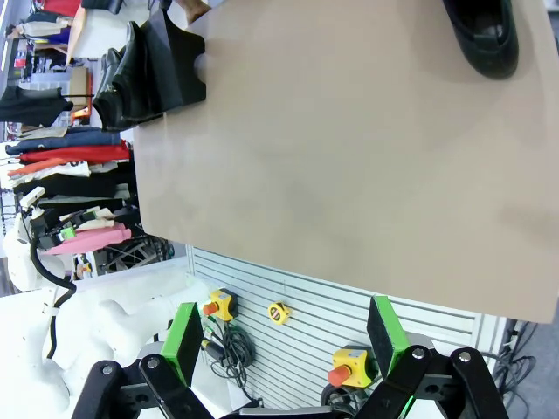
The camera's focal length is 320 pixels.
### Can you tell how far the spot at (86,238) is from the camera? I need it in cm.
169.2 cm

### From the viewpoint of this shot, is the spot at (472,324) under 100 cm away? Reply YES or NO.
YES

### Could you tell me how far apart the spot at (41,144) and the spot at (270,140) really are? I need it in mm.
1612 mm

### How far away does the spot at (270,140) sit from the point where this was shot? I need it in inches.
22.4 in

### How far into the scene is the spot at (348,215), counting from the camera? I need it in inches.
18.7 in

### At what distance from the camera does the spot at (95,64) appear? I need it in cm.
525.4 cm

